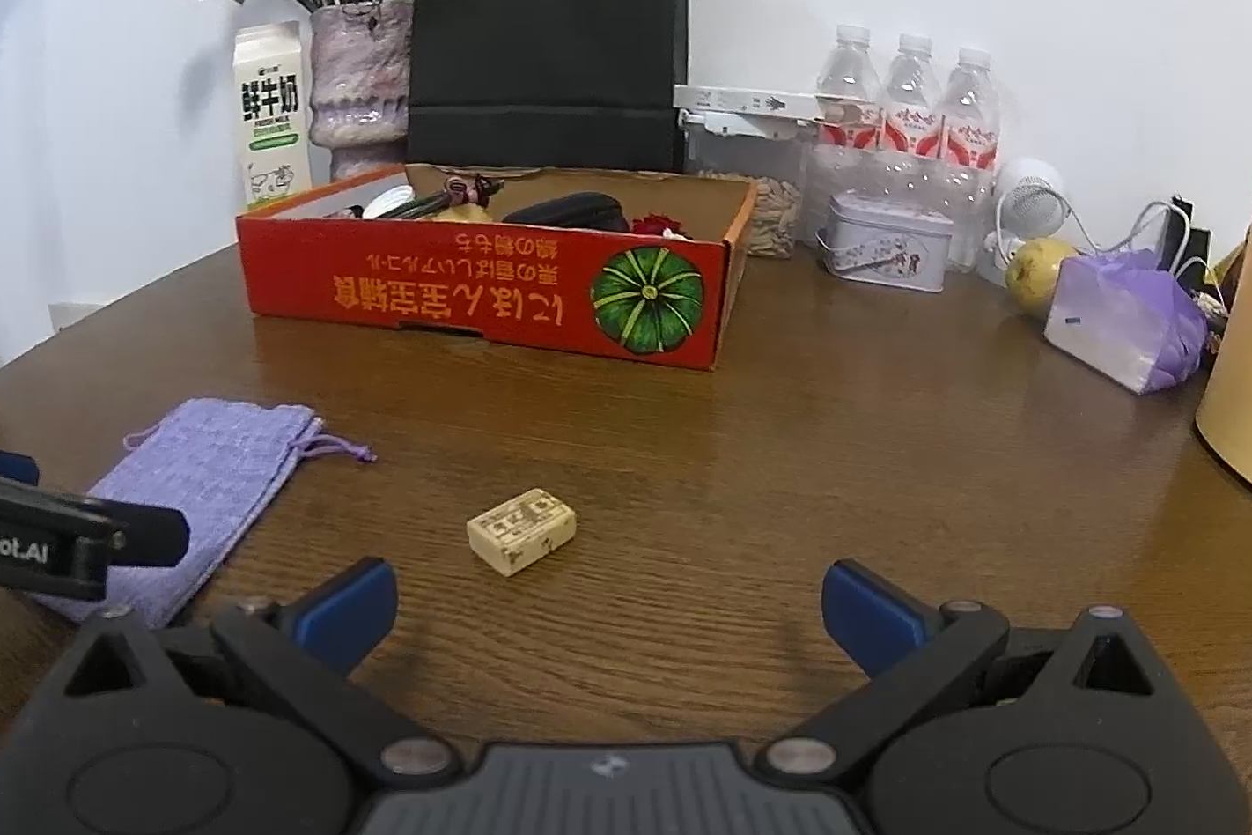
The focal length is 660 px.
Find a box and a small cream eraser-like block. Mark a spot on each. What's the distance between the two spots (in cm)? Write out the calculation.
Box: at (563, 289), depth ≈ 34.3 cm
Small cream eraser-like block: at (519, 531), depth ≈ 20.9 cm
Offset in the image plane ≈ 10.3 cm
Depth offset = 34.3 - 20.9 = 13.4 cm
Total distance = √(offset in the image plane² + depth offset²) = √(10.3² + 13.4²) = 16.9 cm
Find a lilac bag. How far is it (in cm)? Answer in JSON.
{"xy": [1121, 313], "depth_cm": 35.0}
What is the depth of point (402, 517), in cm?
23.2
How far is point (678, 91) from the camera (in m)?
0.505
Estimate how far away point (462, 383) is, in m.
0.328
